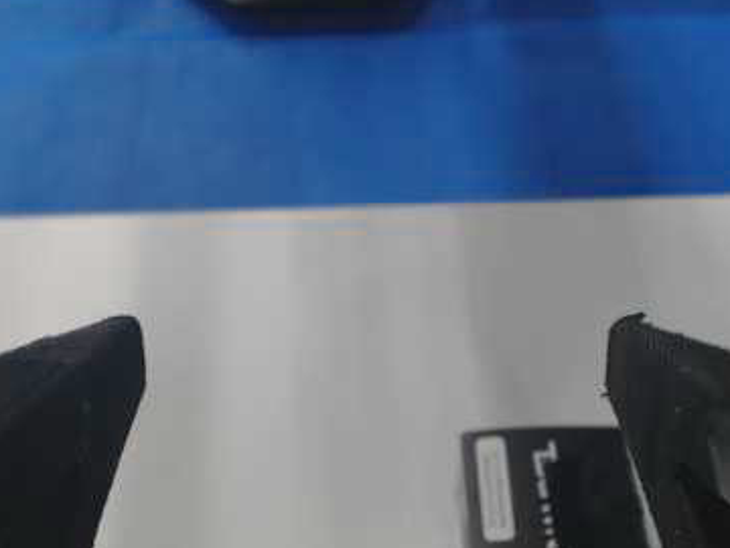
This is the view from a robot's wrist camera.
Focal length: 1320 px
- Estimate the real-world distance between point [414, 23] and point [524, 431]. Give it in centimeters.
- Approx. 42.4 centimetres
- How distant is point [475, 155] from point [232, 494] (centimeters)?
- Approx. 29.1 centimetres
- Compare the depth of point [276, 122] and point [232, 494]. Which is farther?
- Point [276, 122]
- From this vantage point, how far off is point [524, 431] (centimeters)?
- Approx. 38.0 centimetres
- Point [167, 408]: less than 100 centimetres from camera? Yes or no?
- Yes
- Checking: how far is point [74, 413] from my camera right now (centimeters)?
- Approx. 13.3 centimetres
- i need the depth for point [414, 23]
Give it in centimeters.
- Approx. 75.9 centimetres
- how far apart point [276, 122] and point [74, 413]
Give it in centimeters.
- Approx. 56.9 centimetres
